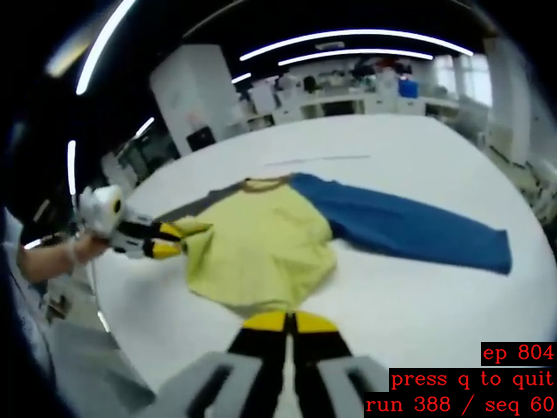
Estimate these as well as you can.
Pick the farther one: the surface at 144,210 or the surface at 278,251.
surface at 144,210

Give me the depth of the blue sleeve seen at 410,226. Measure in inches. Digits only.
8.4

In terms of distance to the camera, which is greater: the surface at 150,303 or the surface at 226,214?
surface at 226,214

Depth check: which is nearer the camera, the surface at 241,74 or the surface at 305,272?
surface at 305,272

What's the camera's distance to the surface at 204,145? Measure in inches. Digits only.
91.4

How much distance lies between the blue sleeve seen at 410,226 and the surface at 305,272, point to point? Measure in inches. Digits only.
6.3

